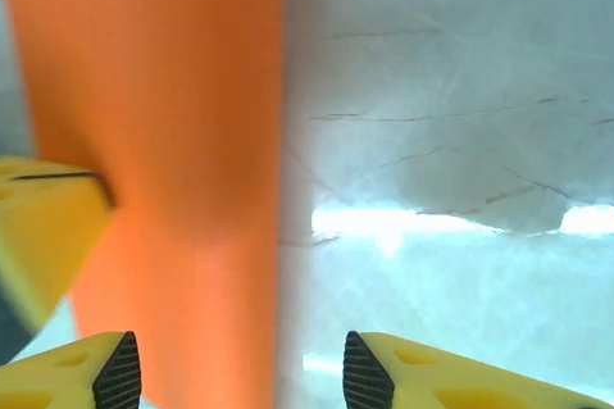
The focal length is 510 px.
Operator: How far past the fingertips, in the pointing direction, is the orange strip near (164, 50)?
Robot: 52 mm
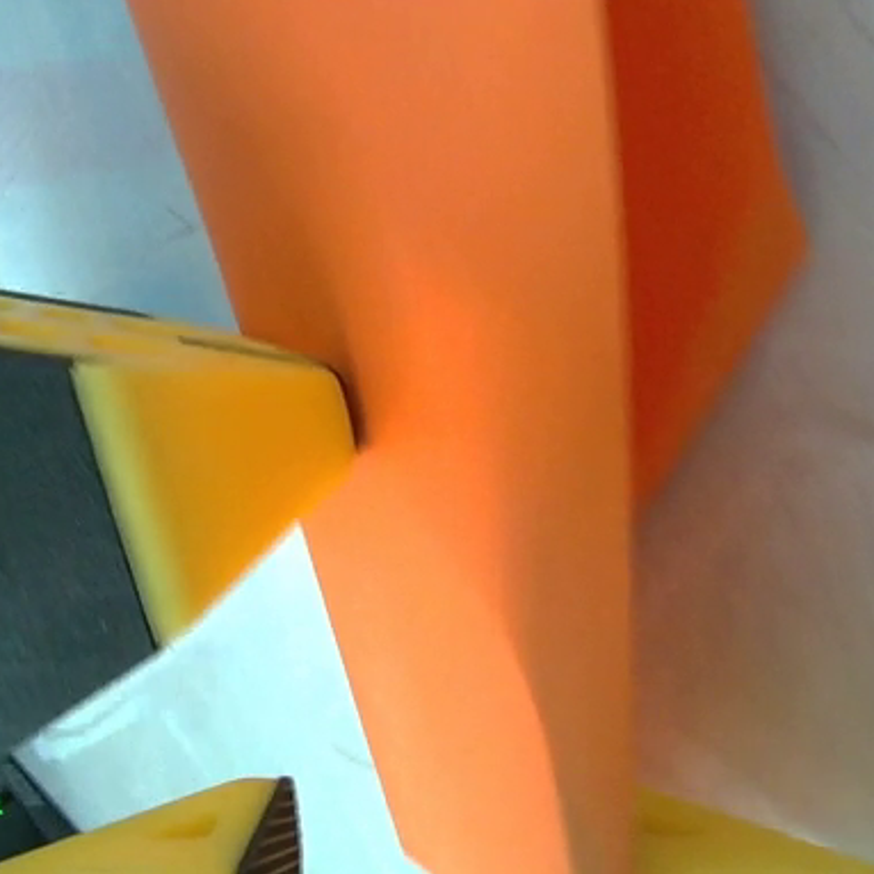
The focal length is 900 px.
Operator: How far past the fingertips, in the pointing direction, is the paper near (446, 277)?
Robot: 35 mm
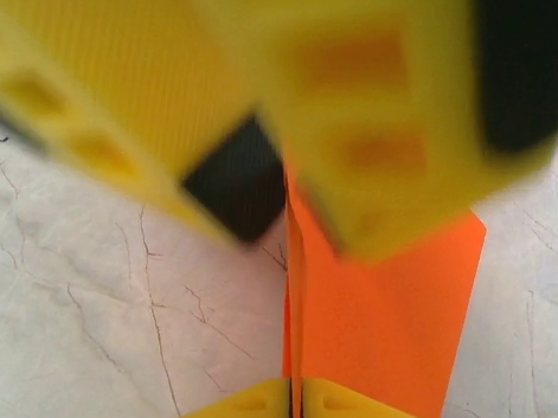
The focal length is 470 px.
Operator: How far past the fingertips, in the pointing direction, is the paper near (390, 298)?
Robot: 51 mm
